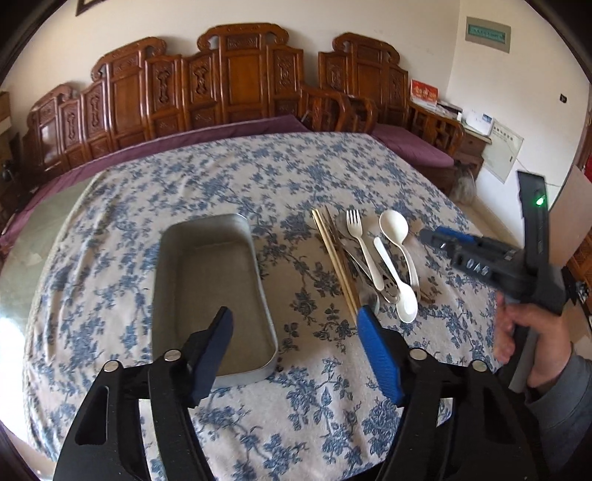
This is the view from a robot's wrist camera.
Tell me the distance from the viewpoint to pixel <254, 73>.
98.6 centimeters
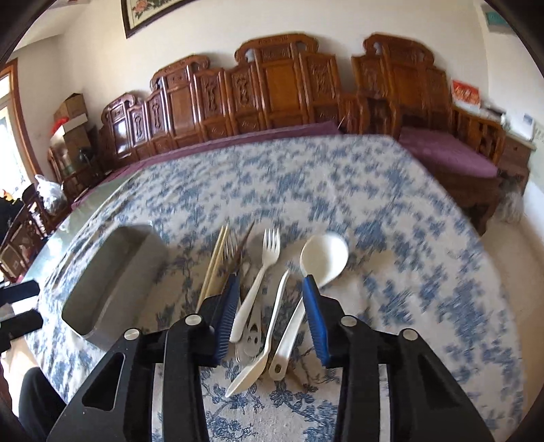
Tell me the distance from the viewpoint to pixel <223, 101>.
115.1 centimeters
